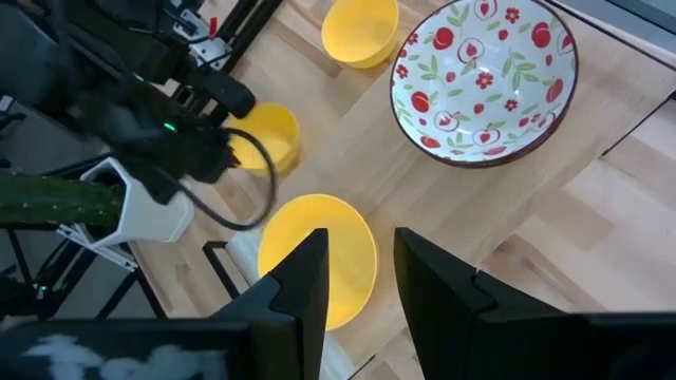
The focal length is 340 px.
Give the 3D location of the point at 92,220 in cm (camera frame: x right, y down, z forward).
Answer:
(-37.0, 4.8, 51.6)

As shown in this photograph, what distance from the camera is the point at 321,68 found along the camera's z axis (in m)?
0.569

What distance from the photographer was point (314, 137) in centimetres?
55.2

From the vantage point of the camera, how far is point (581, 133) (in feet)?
0.894

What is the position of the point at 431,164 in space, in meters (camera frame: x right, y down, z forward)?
(0.088, -0.023, 0.320)

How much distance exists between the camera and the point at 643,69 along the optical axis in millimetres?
261

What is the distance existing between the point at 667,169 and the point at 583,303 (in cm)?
16.6

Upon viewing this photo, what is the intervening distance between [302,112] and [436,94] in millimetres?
322

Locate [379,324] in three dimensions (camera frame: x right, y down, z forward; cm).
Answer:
(4.0, 12.5, 31.6)

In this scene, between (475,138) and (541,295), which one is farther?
(541,295)

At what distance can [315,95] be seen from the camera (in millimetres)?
565

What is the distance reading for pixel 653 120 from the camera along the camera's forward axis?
0.369 m

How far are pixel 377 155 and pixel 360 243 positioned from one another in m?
0.090

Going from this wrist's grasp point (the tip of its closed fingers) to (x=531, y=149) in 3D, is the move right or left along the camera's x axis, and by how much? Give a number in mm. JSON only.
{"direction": "right", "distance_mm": 119}

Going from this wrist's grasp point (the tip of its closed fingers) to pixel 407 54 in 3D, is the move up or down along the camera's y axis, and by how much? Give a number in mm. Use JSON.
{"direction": "up", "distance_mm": 120}

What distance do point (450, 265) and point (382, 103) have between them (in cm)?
28.9

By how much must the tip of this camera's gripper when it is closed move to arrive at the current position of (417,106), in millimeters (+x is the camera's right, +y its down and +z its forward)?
(54, -84, 165)

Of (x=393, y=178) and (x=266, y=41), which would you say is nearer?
(x=393, y=178)

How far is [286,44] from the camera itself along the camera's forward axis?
60.9cm

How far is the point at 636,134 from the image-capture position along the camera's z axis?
374 mm

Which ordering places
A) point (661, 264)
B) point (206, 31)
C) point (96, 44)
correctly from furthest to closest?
1. point (206, 31)
2. point (661, 264)
3. point (96, 44)

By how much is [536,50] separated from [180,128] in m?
0.311

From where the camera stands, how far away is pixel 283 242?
1.076 feet

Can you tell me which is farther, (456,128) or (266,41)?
(266,41)

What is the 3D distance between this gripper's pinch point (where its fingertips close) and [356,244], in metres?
0.209

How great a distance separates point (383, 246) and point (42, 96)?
32.9cm

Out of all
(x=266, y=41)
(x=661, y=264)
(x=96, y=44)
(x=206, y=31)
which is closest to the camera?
(x=96, y=44)
